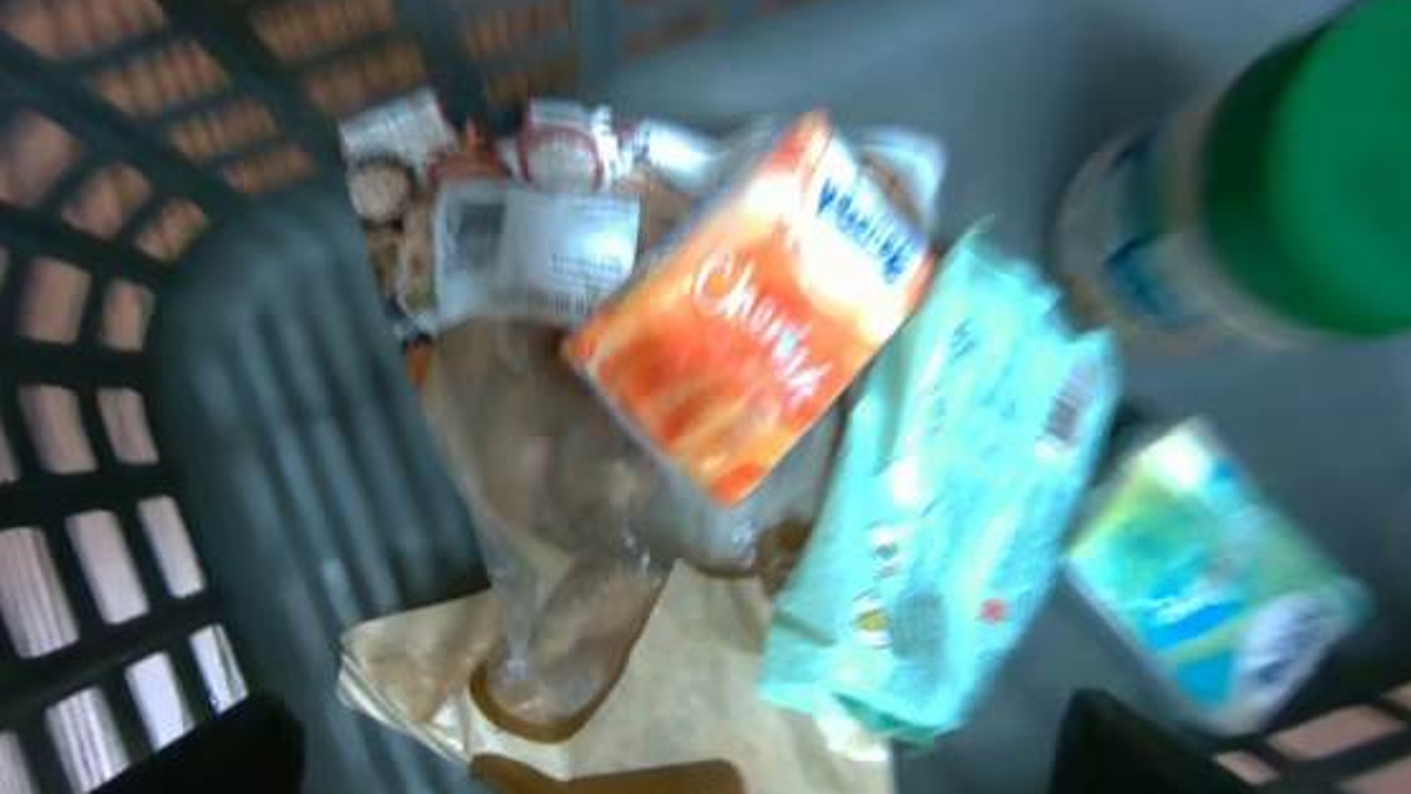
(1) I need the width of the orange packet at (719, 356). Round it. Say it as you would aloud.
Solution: Two inches.
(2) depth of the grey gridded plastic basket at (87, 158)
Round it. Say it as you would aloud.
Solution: Seven inches.
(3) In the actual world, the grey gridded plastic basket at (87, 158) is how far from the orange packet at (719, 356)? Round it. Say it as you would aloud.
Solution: Five inches.
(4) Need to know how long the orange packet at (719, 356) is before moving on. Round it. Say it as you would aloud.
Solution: Three inches.
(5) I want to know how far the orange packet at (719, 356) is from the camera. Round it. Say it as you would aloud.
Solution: Seven inches.
